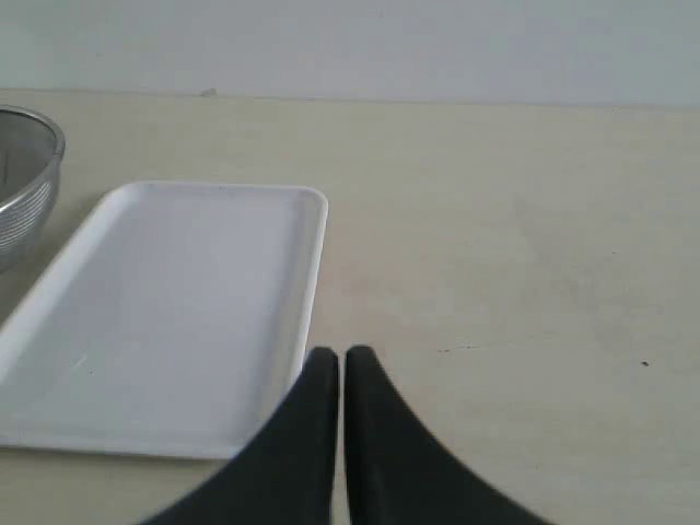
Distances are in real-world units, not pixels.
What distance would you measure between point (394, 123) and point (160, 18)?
287 mm

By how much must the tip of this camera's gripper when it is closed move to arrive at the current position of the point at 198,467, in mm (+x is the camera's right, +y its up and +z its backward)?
(-73, -80, -147)

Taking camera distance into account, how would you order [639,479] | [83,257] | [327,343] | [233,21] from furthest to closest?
[233,21] > [83,257] > [327,343] > [639,479]

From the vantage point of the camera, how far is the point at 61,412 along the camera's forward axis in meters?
0.29

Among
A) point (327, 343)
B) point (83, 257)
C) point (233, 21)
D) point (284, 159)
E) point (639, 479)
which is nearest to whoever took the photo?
point (639, 479)

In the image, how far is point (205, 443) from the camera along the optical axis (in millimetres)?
278

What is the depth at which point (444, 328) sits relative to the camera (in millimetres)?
347

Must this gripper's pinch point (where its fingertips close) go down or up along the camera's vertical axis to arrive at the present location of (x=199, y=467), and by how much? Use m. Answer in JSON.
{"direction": "down", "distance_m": 0.080}

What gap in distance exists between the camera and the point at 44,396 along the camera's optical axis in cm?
29.9

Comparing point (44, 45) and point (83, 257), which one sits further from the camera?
point (44, 45)

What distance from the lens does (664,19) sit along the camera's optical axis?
56.0 centimetres

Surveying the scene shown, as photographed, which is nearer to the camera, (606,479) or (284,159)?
(606,479)

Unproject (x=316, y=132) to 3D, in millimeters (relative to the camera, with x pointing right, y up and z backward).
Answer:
(-34, 117, -584)

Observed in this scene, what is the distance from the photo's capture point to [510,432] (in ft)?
0.94

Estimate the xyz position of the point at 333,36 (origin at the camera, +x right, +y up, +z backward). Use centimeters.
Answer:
(-1.6, 22.7, -60.3)

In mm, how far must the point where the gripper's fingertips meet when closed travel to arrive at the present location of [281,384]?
198

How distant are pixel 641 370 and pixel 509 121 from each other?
1.141ft

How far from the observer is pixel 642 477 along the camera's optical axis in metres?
0.27

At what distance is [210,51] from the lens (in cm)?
62.8

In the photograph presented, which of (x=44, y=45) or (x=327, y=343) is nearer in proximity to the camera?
(x=327, y=343)

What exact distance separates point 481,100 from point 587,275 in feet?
1.02

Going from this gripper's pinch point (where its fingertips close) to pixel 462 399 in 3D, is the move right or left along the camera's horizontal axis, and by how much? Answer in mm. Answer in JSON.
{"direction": "right", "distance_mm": 65}

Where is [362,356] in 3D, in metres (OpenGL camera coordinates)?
(0.003, -0.024, -0.111)

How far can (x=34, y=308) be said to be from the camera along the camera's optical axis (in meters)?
0.36

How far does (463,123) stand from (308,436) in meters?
0.56

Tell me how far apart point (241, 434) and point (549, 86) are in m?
0.52

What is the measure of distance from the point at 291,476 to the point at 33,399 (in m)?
0.29
